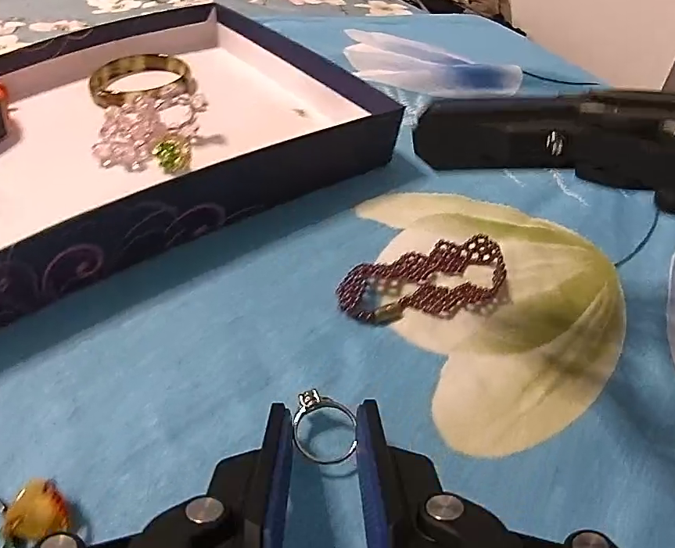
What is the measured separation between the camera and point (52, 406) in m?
0.123

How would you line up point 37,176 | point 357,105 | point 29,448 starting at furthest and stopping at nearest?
point 357,105
point 37,176
point 29,448

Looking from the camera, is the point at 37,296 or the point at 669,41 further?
the point at 669,41

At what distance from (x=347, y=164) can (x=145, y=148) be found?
0.094 meters

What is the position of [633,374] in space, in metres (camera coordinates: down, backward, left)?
(0.040, -0.167, -0.122)

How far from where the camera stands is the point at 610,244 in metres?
0.223

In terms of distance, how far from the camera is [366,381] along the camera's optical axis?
14.9cm

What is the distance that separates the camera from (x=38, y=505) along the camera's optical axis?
0.094 metres

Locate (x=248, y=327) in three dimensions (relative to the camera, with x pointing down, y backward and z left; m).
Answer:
(0.017, -0.156, 0.029)

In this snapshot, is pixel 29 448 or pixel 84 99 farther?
pixel 84 99

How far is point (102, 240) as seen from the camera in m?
0.147

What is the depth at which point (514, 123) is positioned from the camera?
0.379 ft

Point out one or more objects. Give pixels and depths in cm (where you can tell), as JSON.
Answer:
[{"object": "silver ring", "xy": [323, 435]}, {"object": "dark red beaded bracelet", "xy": [425, 278]}, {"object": "navy tray", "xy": [80, 252], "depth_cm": 14.3}, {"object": "blue bedspread", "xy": [174, 353], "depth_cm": 14.4}]

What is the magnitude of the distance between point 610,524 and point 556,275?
11.1 cm

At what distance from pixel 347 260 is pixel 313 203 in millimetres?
35

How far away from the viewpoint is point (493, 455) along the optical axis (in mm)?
137

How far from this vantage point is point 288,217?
0.195m

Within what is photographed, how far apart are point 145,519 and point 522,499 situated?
10.9 centimetres
